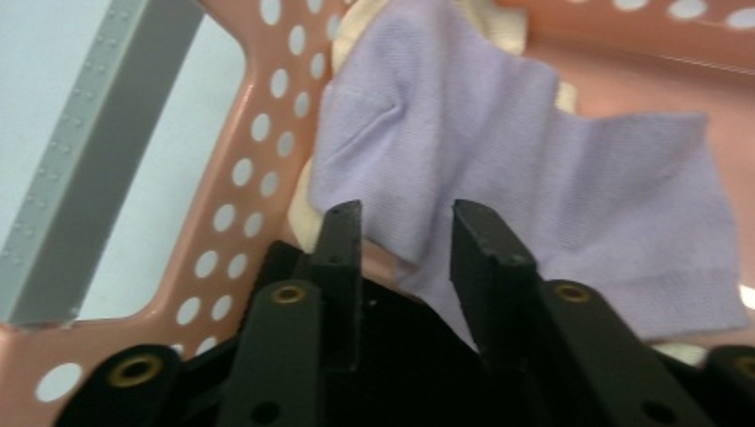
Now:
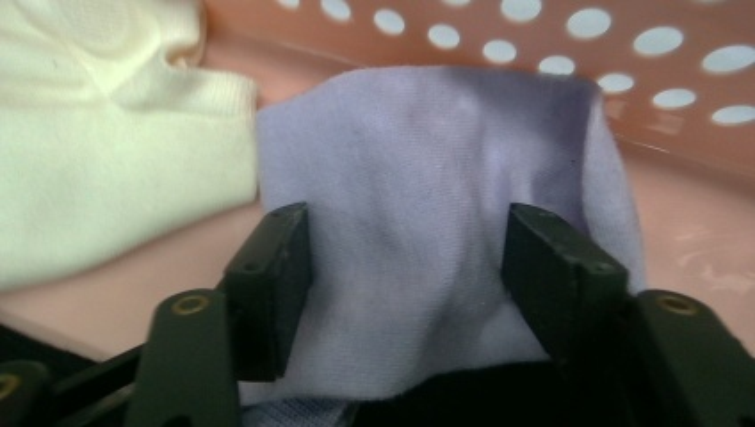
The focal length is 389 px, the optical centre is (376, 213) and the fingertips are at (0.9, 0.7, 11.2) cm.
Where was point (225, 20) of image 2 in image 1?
[543, 22]
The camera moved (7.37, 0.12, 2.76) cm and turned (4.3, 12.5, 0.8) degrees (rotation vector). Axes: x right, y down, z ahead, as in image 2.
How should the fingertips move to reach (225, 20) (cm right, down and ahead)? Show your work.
In image 1: (543, 22)
Lens distortion: small
Without the rotation = (543, 22) rotated by (-4.3, -12.5, -0.8) degrees = (444, 66)
Shift in x = 444 - 225 = 219 px
Pixels from centre = 444 - 376 = 68 px
Depth = (focal length * move right - pixels from centre * move ahead) / shift = (389 * 7.37 - 68 * 2.76) / 219 = (2866.93 - 187.68) / 219 = 2679.25 / 219 = 12.2 cm
Right of the camera = (x - centre x) * depth / focal length = (225 - 376) * 12.2 / 389 = -4.7 cm
Down from the camera = (y - centre y) * depth / focal length = (20 - 213) * 12.2 / 389 = -6.1 cm
From the fingertips = (right, down, depth) - fingertips = (-4.7, -6.1, 12.2) - (0.9, 0.7, 11.2) = (-5.6, -6.8, 1.0) cm
Between the fingers? no
